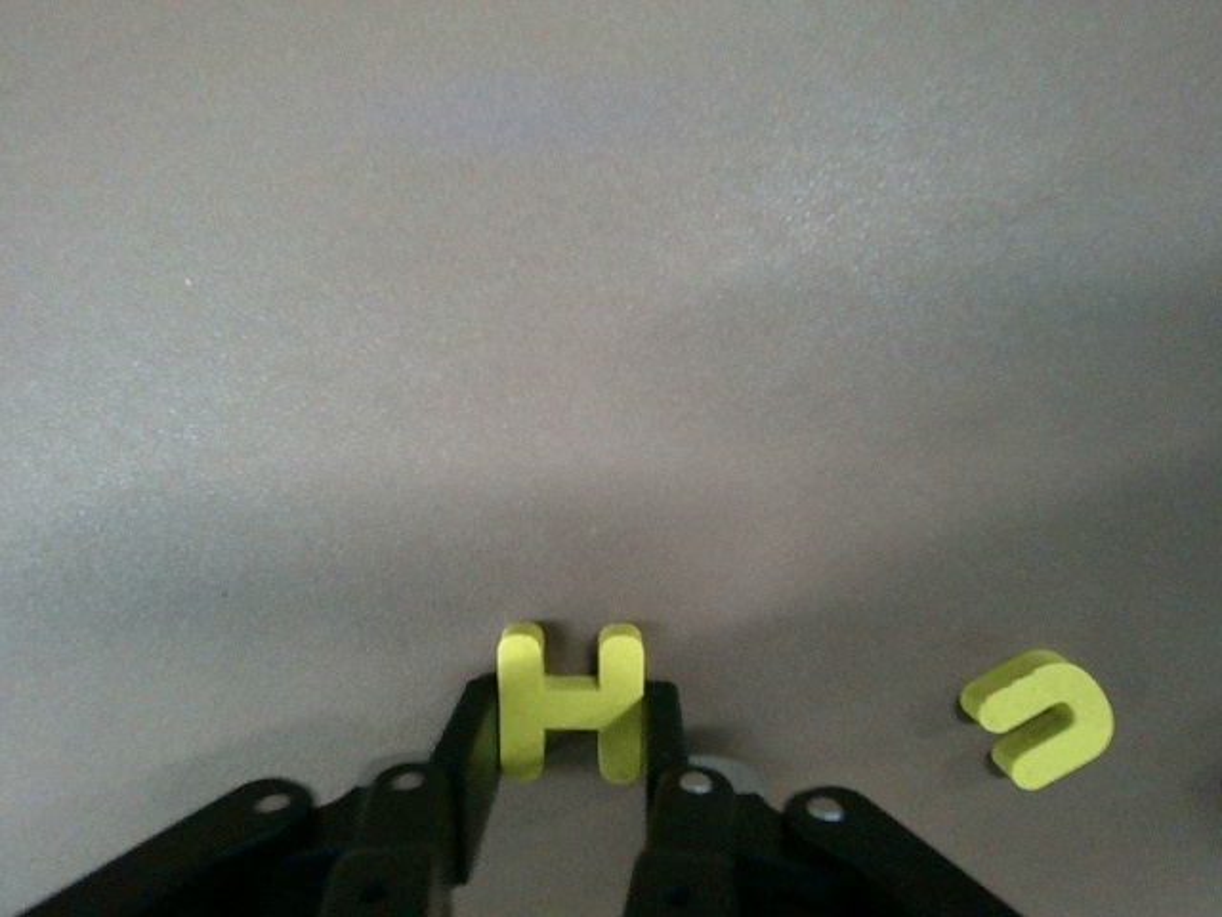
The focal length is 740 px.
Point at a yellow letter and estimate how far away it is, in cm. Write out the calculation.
Pixel: (541, 702)
Endpoints: (498, 701), (641, 704)
Size in pixels = sqrt((641 - 498)^2 + (704 - 701)^2) = 143 px
Physical size ≈ 2.8 cm
Depth = focal length * physical size / size in pixels = 740 * 2.8 / 143 = 14.5 cm
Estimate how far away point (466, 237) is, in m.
0.145
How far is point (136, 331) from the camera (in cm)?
14.7
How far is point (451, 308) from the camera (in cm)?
14.6
